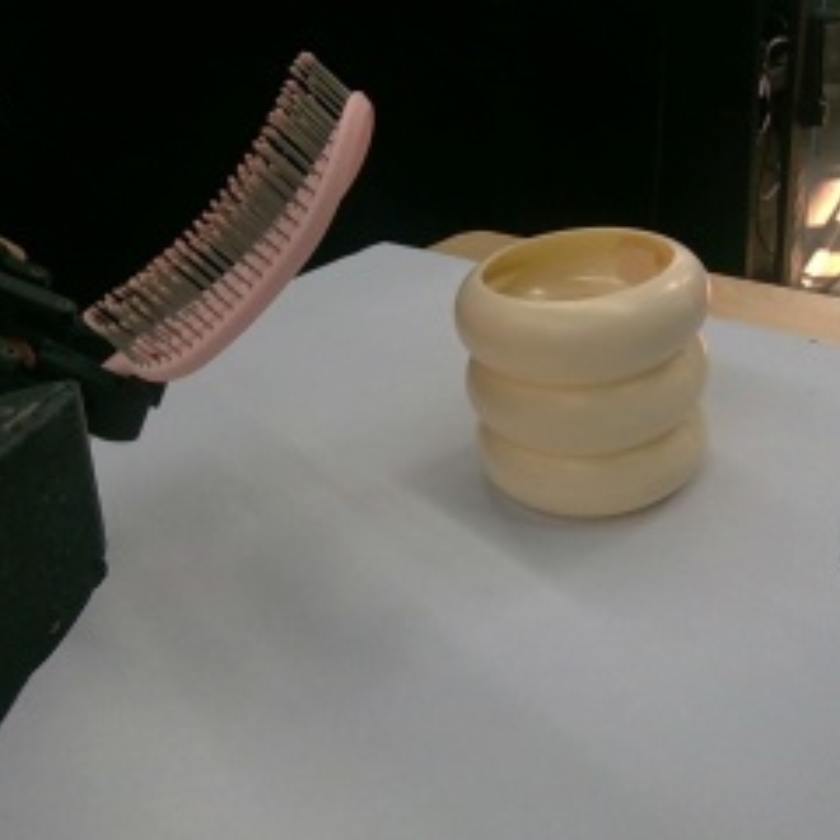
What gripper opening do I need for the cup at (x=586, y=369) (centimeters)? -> about 9.6 centimeters
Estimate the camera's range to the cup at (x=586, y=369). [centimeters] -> about 28.4 centimeters
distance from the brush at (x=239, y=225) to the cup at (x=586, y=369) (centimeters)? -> about 13.4 centimeters
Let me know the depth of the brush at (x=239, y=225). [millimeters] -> about 247 millimeters
